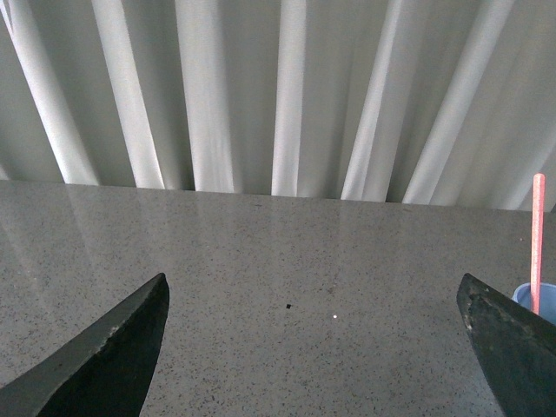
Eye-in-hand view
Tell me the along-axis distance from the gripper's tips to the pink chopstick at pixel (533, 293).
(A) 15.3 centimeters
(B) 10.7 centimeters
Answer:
(A) 15.3 centimeters
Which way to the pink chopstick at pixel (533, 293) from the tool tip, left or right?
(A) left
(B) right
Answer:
(B) right
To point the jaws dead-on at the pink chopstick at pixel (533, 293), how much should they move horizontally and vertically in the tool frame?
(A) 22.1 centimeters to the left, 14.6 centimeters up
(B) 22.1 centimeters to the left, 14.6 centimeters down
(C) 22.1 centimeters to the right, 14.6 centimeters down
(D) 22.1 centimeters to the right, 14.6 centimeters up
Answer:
(C) 22.1 centimeters to the right, 14.6 centimeters down
